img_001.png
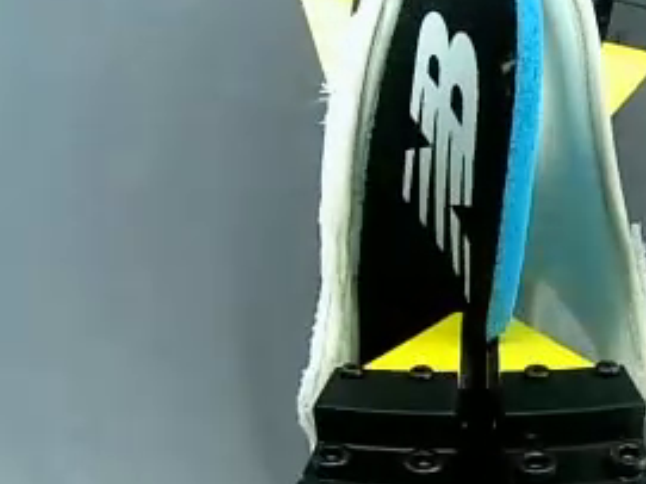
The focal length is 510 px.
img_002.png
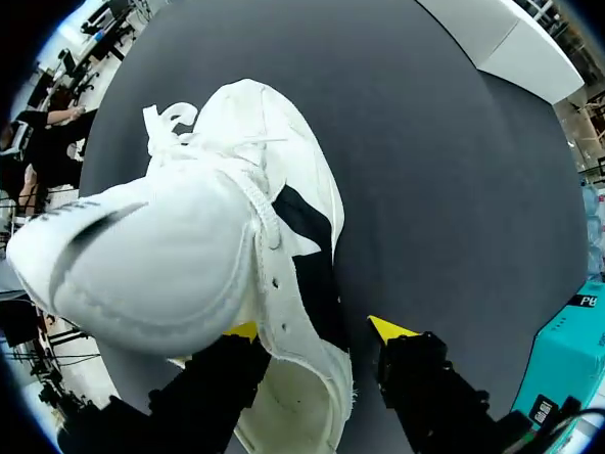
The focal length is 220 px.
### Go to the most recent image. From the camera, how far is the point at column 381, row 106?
7.1 inches, roughly.

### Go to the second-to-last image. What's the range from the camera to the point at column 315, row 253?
8.0 inches from the camera.

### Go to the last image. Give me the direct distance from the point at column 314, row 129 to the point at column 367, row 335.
7.5 inches or so.

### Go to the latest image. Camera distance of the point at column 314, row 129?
Estimated at 7.2 inches.

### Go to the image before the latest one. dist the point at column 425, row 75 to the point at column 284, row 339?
approx 5.3 inches

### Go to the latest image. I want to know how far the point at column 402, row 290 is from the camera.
Its depth is about 6.5 inches.

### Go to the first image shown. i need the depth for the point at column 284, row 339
8.1 inches from the camera.

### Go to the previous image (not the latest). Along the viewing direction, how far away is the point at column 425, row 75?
4.1 inches.

